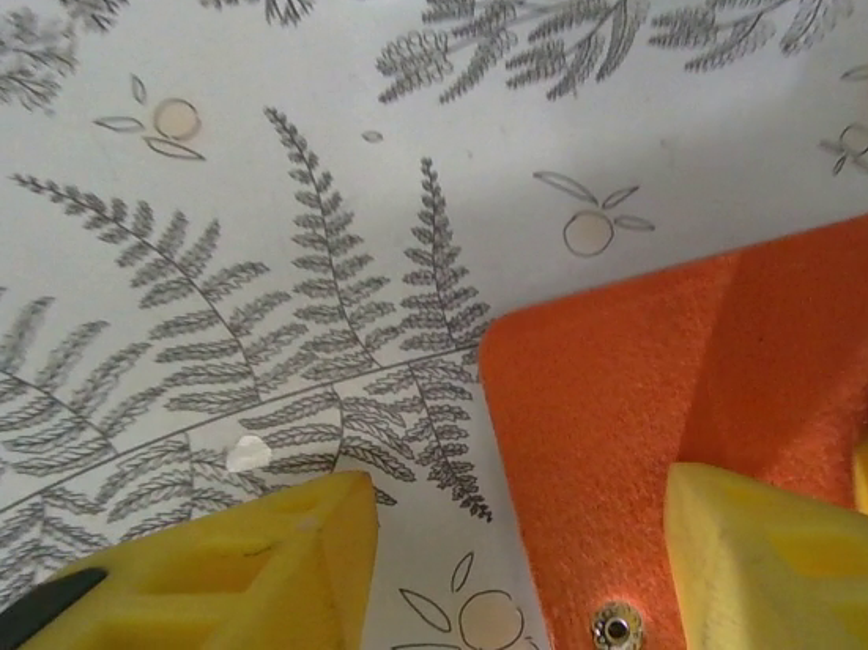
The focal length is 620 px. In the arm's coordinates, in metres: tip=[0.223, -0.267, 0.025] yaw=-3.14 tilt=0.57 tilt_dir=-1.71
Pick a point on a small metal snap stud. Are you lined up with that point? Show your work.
Small metal snap stud: at (616, 627)
Going straight down, the gripper lands at: (516, 485)
Gap right in the image ≈ 0.016 m
Gap up in the image ≈ -0.023 m
Image right, in the arm's axes = (cos(yaw), sin(yaw)) = (cos(-3.14), sin(-3.14)) = (-1.000, -0.002)
Image up, in the arm's axes = (-sin(yaw), cos(yaw)) = (0.002, -1.000)
Move = gap right × image right + gap up × image up = 0.016 × (-1.000, -0.002) + (-0.023) × (0.002, -1.000) = (-0.016, 0.023) m
New position = tip + move = (0.223, -0.267) + (-0.016, 0.023) = (0.207, -0.244) m
Length of the move = √((-0.016)² + 0.023²) = 0.028 m
Lined up (within 0.02 m)? 0.028 ≥ 0.02, so no
